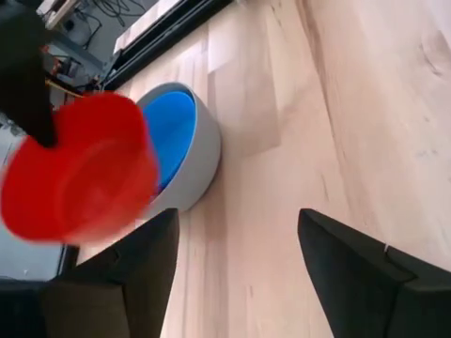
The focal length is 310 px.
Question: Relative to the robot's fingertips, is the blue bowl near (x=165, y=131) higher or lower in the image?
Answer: The blue bowl near (x=165, y=131) is higher in the image.

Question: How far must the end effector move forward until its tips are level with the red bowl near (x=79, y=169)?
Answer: About 0.142 m, forward only.

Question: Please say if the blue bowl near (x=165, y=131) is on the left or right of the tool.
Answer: Looks like left.

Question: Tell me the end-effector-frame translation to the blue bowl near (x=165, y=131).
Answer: It's 0.068 m left, 0.025 m down and 0.268 m forward in the gripper's frame.

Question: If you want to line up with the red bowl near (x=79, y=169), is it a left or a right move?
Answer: Left, I think.

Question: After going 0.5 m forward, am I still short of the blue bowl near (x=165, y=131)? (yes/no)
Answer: No

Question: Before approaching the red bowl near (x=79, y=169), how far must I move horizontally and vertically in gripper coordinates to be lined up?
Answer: To line the gripper up with the red bowl near (x=79, y=169) in its own frame, it should move 0.122 m left and 0.029 m down.

